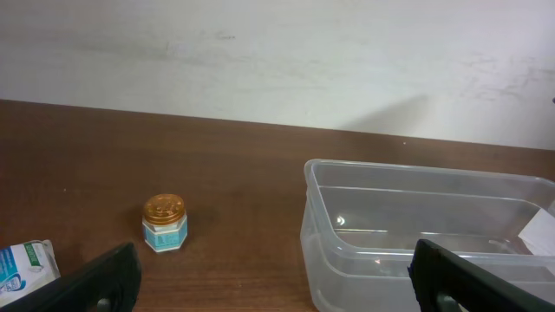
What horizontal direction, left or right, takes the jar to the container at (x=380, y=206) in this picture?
right
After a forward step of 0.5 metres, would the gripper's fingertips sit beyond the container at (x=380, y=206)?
yes
